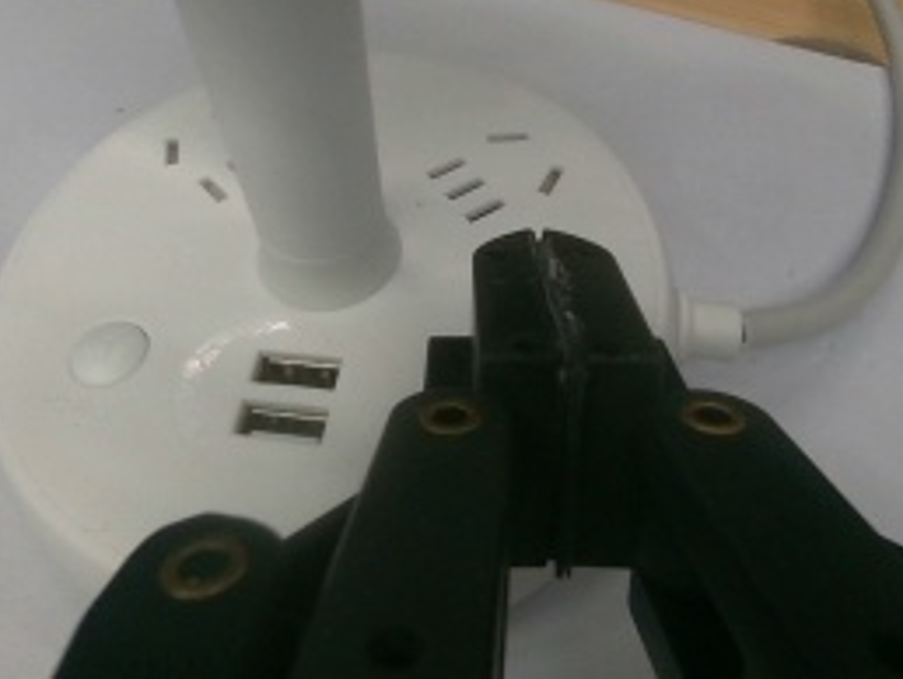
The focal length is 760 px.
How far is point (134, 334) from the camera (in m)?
0.122
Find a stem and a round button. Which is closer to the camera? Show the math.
Stem: pixel (260, 50), depth ≈ 8.8 cm
Round button: pixel (106, 355), depth ≈ 12.0 cm
Depths: 8.8 < 12.0
Answer: stem
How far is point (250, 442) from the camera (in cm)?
11.0
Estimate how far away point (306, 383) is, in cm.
11.6
